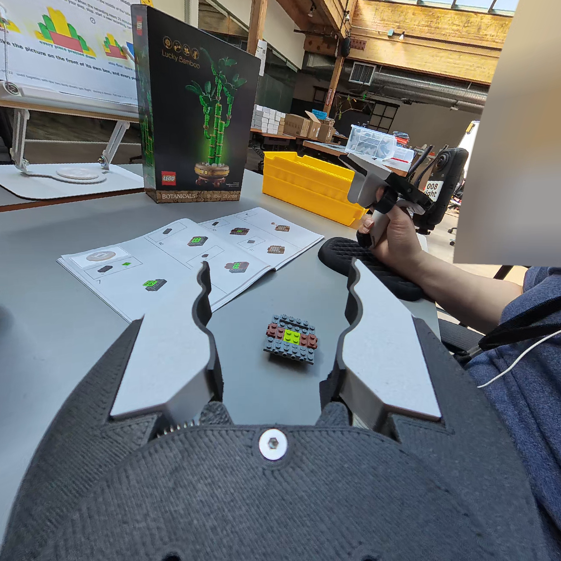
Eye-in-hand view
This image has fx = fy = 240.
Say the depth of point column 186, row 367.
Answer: Approximately 0.071 meters.
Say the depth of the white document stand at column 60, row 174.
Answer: Approximately 0.430 meters.
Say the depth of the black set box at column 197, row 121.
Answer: Approximately 0.413 meters.
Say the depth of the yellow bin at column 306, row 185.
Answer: Approximately 0.600 meters.
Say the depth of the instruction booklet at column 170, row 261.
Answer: Approximately 0.311 meters.
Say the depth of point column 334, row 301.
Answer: Approximately 0.325 meters.
